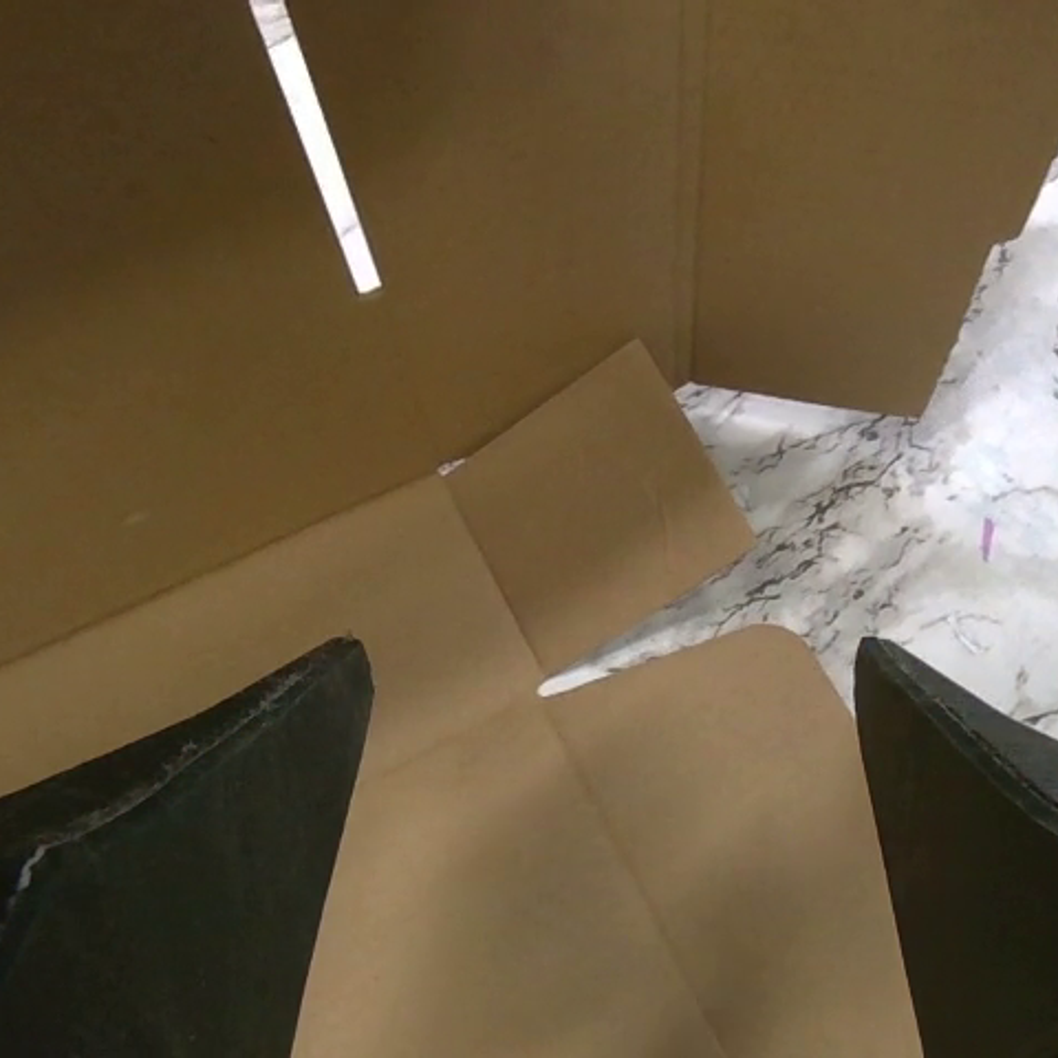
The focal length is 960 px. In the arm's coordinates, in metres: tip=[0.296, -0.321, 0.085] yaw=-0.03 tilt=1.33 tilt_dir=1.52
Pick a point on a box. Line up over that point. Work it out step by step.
Box: at (84, 439)
Where the gripper would land: (595, 763)
Error right in the image ≈ -0.094 m
Error up in the image ≈ 0.042 m
Image right, in the arm's axes = (cos(yaw), sin(yaw)) = (cos(-0.03), sin(-0.03)) = (1.000, -0.030)
Image up, in the arm's axes = (-sin(yaw), cos(yaw)) = (0.030, 1.000)
Move = error right * image right + error up * image up = -0.094 * (1.000, -0.030) + 0.042 * (0.030, 1.000) = (-0.093, 0.045) m
Goal = tip + move = (0.296, -0.321) + (-0.093, 0.045) = (0.203, -0.276) m
Distance to move = sqrt((-0.093)^2 + 0.045^2) = 0.103 m
Lined up before the move (within 0.02 m)? 0.103 >= 0.02, so no
